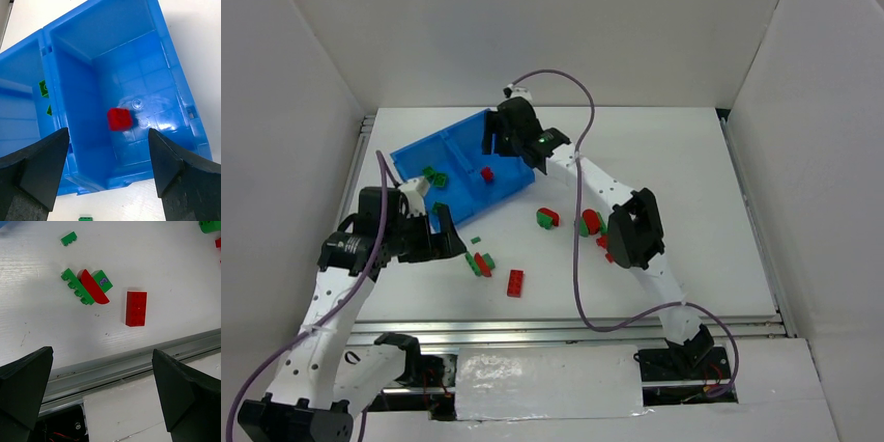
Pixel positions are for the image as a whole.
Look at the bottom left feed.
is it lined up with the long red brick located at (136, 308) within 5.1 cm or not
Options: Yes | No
No

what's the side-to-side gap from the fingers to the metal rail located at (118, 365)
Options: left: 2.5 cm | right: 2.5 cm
right: 2.5 cm

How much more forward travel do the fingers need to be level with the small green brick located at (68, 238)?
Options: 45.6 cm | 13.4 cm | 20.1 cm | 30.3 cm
20.1 cm

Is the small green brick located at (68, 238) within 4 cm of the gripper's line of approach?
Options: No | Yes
No

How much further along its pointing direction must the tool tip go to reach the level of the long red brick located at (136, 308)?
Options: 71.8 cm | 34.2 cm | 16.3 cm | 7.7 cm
16.3 cm

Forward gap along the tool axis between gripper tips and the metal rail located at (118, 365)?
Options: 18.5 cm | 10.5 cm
10.5 cm

